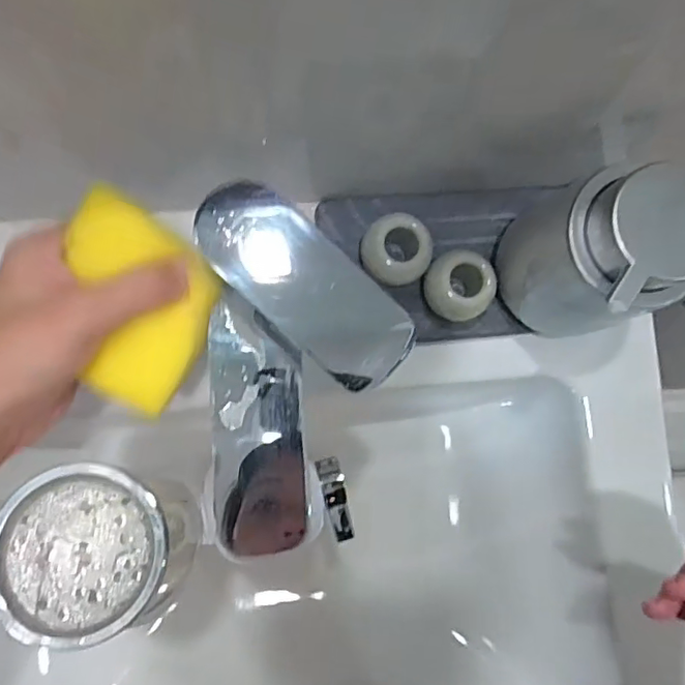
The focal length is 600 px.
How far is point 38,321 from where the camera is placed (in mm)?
234

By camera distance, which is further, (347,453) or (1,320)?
(347,453)

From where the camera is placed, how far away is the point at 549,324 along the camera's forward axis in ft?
1.290

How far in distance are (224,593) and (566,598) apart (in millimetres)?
255

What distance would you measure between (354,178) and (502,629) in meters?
0.334

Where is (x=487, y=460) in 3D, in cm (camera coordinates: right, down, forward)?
(11.2, 9.1, 46.1)

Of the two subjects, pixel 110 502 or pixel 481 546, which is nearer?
pixel 110 502

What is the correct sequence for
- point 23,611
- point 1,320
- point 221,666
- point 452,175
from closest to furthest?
1. point 23,611
2. point 1,320
3. point 452,175
4. point 221,666

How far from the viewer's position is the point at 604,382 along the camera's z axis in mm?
422

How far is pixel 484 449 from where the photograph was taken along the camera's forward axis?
0.464 metres

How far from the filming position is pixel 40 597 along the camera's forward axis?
0.203 meters

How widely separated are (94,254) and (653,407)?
37.6cm

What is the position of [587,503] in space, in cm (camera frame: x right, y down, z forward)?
(17.1, 11.2, 41.8)

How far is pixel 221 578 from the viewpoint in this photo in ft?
1.554

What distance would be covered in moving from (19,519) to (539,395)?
34.9 centimetres

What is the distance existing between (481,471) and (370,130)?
10.37 inches

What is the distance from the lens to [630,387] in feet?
1.386

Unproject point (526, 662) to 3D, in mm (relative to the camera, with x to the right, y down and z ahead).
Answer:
(128, 223, 418)

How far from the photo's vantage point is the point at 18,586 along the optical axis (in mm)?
204

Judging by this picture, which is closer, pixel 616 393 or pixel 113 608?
pixel 113 608

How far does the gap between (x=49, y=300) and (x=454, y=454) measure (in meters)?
0.329

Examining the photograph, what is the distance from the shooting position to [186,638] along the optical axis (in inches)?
17.55

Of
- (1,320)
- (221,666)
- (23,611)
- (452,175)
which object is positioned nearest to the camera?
(23,611)
